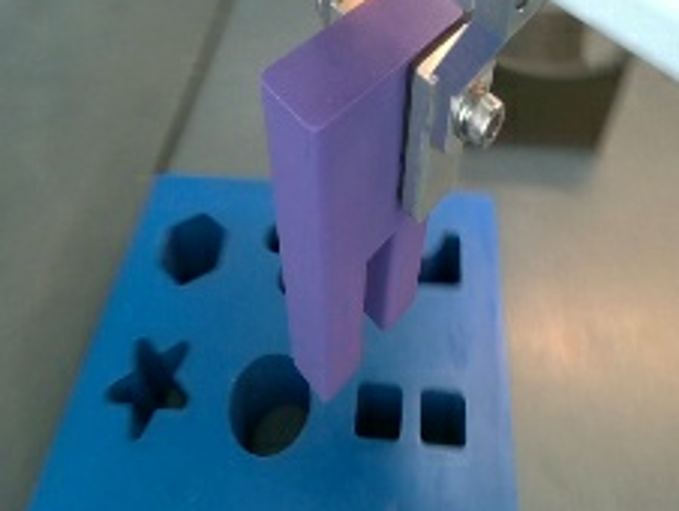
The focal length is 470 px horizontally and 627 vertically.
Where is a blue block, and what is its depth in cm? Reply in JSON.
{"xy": [154, 500], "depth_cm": 22.2}
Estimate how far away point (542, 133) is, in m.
0.388
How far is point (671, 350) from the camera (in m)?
0.306
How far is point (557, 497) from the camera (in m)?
0.266
